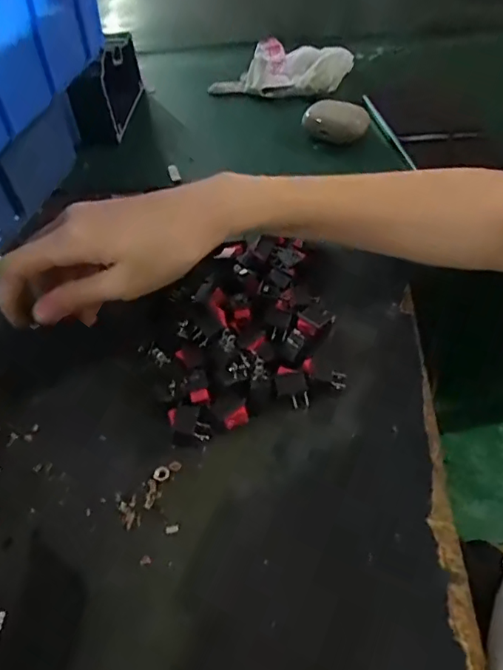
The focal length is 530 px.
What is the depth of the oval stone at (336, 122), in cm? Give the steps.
Edge pixels: (303, 113), (367, 130)
Physical size: about 6.2 cm
Size in the image = sqrt((367 - 303)^2 + (130 - 113)^2) = 66 px
Depth = focal length * physical size / size in the image = 530 * 6.2 / 66 = 49.8 cm
